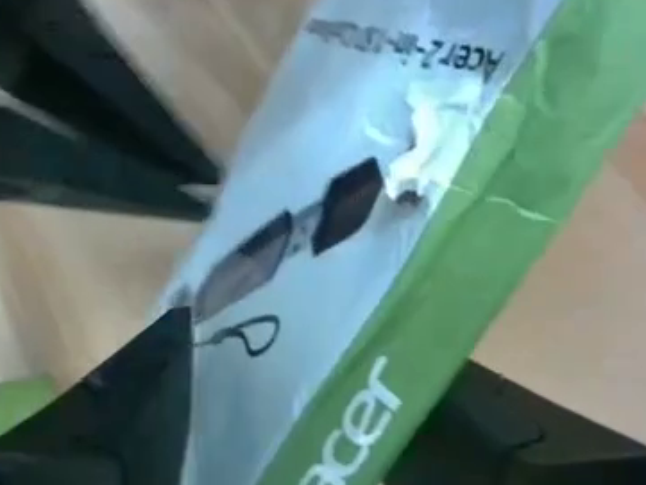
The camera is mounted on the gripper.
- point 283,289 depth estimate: 0.083m
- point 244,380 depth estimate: 0.081m
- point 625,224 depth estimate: 0.113m
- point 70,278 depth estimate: 0.176m
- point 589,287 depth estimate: 0.115m
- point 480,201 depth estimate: 0.064m
